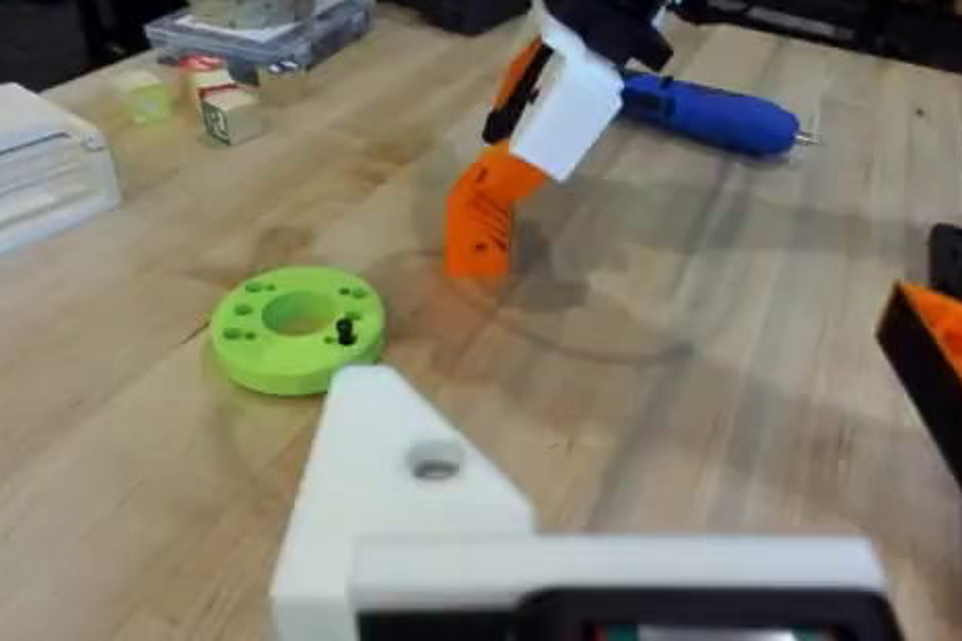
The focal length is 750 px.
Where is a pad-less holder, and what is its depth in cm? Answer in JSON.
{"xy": [301, 318], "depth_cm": 42.0}
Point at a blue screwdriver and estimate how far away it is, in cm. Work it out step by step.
Position in the image: (740, 124)
Edge pixels: (711, 144), (723, 92)
Apparent span = √((723 − 711)² + (144 − 92)²) = 53 px
True span ≈ 4.4 cm
Distance = focal length × true span / apparent span = 750 × 4.4 / 53 = 62.3 cm
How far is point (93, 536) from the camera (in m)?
0.31
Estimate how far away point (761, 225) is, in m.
0.55
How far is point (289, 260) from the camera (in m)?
0.47
